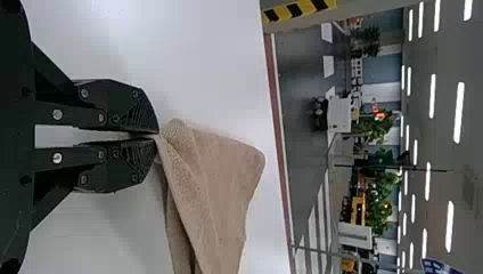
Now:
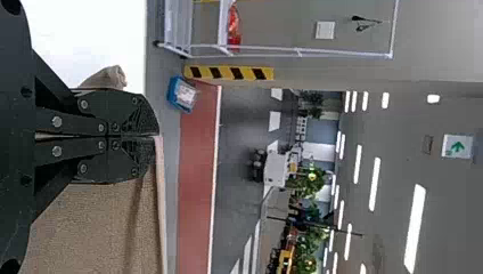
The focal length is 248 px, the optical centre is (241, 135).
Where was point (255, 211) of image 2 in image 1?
[323, 162]
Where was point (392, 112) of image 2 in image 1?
[477, 23]
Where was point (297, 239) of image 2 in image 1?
[367, 185]
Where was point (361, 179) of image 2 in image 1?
[438, 113]
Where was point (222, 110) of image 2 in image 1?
[278, 60]
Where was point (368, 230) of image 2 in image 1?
[454, 163]
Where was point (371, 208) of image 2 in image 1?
[457, 139]
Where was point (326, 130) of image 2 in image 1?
[387, 67]
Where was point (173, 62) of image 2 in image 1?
hidden
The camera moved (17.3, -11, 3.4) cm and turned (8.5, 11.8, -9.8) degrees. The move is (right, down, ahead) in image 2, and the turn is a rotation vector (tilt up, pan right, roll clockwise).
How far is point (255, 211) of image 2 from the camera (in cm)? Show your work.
Same point in image 1: (323, 162)
Lens distortion: small
Corrected for the turn = (323, 162) rotated by (-8.5, -11.8, 9.8) degrees = (262, 207)
Disparity in x = 262 − 255 = 7 px, too small to triangulate
Depth ≈ 607.8 cm
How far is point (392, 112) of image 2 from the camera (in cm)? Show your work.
Same point in image 1: (477, 23)
Lens distortion: small
Corrected for the turn = (477, 23) rotated by (-8.5, -11.8, 9.8) degrees = (397, 107)
Disparity in x = 397 − 392 = 5 px, too small to triangulate
Depth ≈ 509.4 cm
